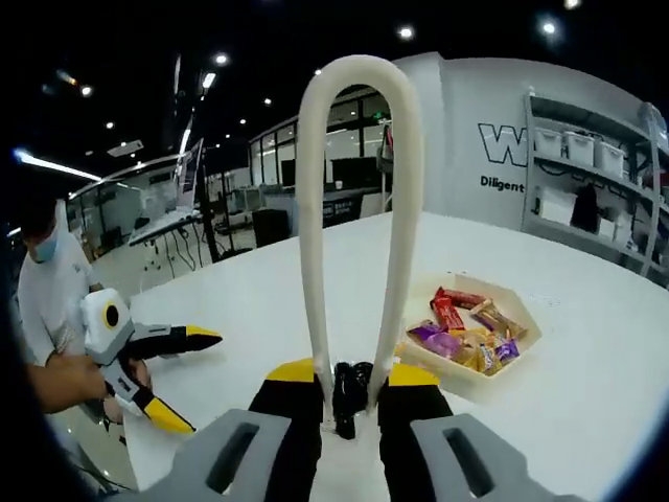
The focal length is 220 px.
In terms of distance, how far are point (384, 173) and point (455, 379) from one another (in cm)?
261.8

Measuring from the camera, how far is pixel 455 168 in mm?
2214

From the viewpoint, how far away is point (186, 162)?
63.3cm

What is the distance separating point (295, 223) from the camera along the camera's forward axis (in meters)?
2.45

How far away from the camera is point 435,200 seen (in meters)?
2.31

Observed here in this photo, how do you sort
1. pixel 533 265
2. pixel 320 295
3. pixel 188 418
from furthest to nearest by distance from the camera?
1. pixel 533 265
2. pixel 188 418
3. pixel 320 295

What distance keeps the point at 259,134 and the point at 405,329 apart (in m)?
6.28

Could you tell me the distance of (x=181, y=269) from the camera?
241.1cm

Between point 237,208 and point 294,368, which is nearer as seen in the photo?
point 294,368

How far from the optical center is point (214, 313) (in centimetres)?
32.7

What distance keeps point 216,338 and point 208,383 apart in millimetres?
59

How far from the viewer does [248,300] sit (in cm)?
36.5

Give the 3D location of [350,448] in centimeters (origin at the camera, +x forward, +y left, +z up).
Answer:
(14.0, -0.3, -16.1)

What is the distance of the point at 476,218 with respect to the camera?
224.1cm

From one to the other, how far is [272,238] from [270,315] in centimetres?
245.7

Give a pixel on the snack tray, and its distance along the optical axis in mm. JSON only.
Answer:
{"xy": [470, 379], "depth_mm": 177}

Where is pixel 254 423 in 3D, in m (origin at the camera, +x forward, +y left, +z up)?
(0.050, 0.028, -0.049)

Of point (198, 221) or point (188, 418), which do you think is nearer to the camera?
point (188, 418)
